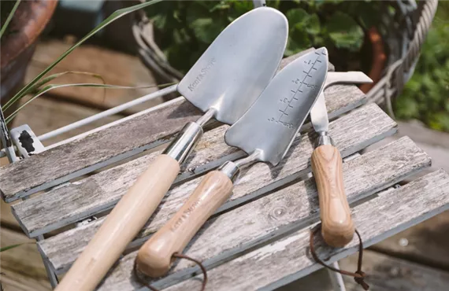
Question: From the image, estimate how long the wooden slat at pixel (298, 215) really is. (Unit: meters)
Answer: 0.402 m

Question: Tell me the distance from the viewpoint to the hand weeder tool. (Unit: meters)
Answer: 0.951 m

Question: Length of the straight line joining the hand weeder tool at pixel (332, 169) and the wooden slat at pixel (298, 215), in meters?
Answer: 0.058 m

